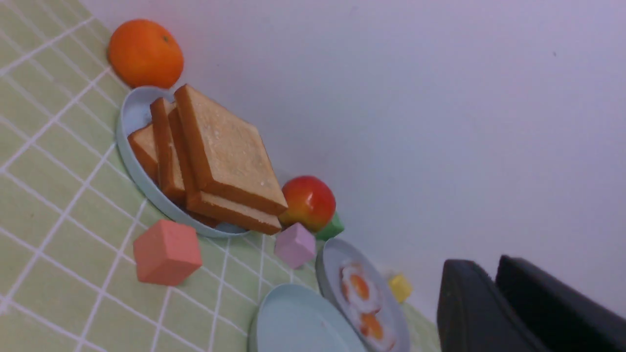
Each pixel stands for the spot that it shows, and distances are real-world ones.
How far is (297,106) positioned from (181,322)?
0.33m

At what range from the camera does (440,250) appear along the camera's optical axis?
2.342 feet

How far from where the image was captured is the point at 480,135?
61.1 centimetres

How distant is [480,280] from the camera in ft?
0.32

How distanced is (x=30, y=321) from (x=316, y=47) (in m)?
0.41

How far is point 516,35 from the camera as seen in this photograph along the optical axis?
545 millimetres

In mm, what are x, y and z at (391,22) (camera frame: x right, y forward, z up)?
(91, 531, 190)

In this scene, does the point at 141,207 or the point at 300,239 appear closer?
the point at 141,207

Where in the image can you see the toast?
(224,151)

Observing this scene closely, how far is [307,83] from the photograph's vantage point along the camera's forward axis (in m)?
0.56

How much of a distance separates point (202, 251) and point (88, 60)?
0.702 ft

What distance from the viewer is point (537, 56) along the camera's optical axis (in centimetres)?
55.9

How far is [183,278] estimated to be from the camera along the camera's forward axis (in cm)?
34.7

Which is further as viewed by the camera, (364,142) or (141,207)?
(364,142)

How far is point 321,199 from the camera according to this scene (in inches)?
22.01

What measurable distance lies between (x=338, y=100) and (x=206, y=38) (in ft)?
0.59

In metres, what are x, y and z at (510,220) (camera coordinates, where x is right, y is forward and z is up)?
(0.303, 0.690, -0.060)

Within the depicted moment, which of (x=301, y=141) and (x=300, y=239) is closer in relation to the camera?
(x=300, y=239)
